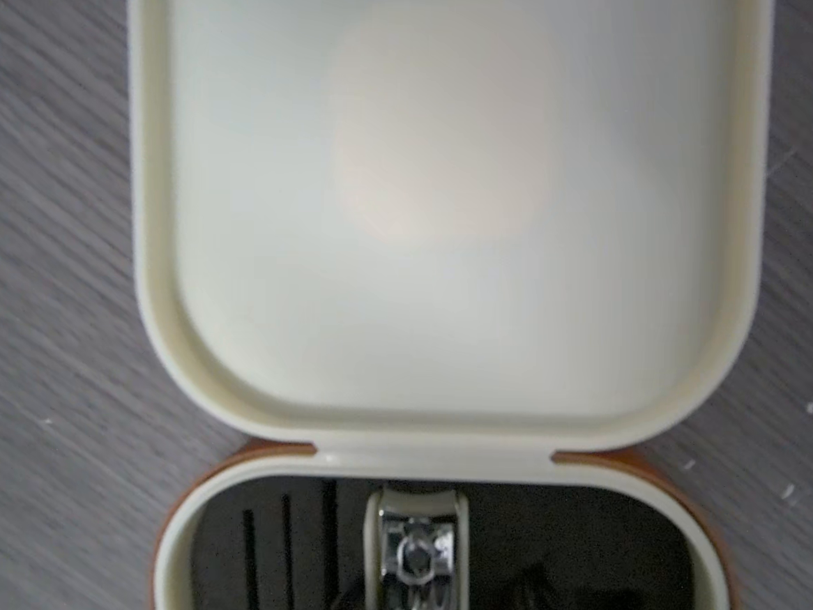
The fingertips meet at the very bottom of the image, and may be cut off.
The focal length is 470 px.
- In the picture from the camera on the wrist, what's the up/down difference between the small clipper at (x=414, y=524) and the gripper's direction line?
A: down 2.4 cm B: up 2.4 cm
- B: up 2.4 cm
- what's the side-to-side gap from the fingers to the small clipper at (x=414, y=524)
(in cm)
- left 0.9 cm
